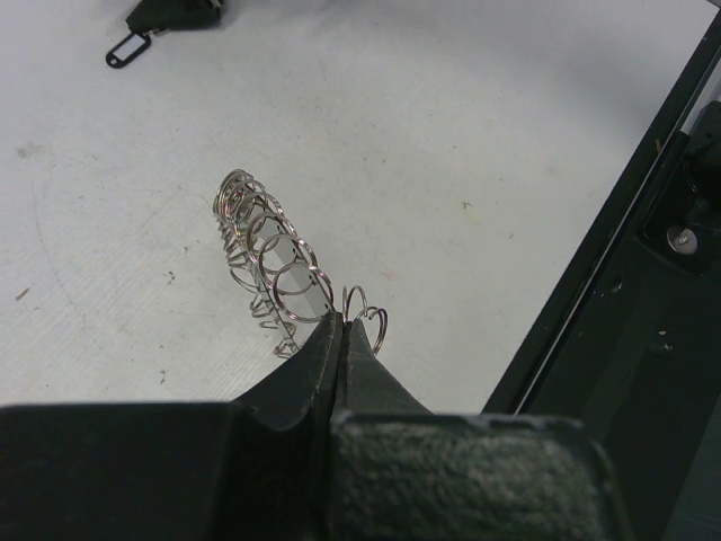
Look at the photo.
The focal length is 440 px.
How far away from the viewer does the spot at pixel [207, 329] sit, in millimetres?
~349 millimetres
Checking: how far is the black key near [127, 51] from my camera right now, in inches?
~16.5 inches
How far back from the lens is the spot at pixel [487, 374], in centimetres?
~36.1 centimetres
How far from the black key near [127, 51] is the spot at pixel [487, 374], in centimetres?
~44.4 centimetres
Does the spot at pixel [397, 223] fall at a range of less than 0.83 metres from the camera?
Yes
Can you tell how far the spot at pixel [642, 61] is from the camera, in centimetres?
~48.2 centimetres
